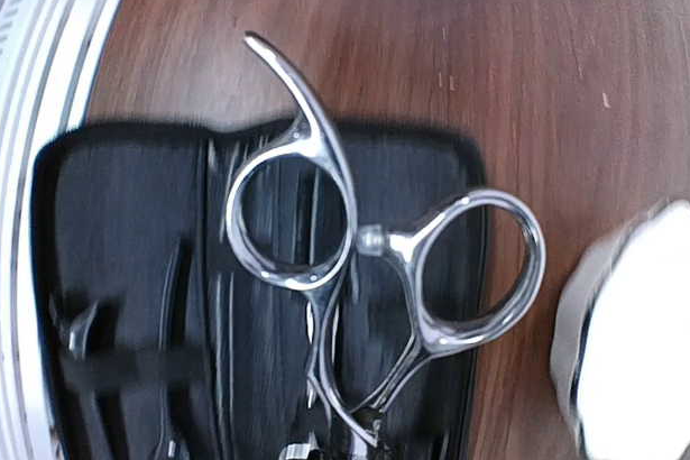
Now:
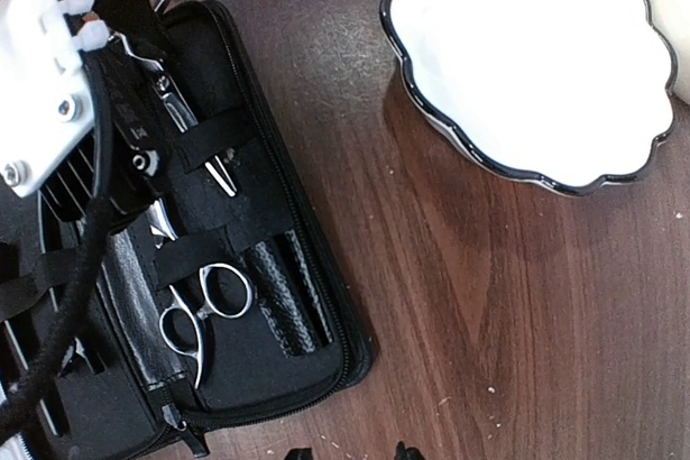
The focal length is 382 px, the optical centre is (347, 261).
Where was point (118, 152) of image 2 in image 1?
moved
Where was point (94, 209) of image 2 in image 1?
moved
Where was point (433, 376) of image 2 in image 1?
out of view
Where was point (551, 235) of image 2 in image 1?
out of view
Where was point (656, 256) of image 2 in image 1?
out of view
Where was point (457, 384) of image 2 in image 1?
out of view
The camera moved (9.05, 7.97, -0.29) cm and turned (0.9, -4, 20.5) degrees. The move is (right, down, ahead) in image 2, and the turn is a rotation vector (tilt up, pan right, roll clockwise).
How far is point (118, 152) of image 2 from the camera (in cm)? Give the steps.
Same point in image 1: it moved, so can't triangulate
Estimated depth ≈ 7.7 cm
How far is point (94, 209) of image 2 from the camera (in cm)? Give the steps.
Same point in image 1: it moved, so can't triangulate
Estimated depth ≈ 6.7 cm
